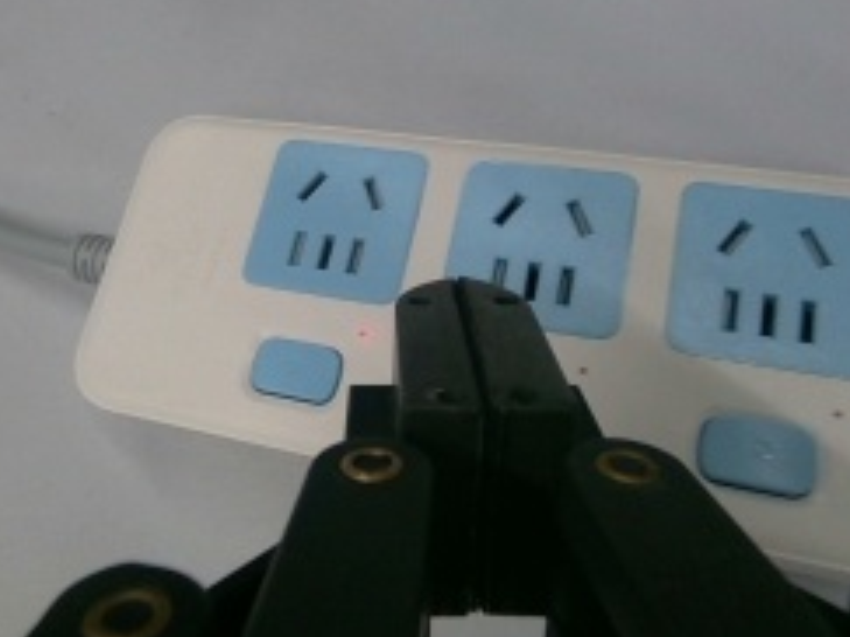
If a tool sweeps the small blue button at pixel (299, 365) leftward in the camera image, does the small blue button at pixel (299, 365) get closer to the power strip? no
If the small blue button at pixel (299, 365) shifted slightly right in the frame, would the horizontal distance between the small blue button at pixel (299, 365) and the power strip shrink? yes
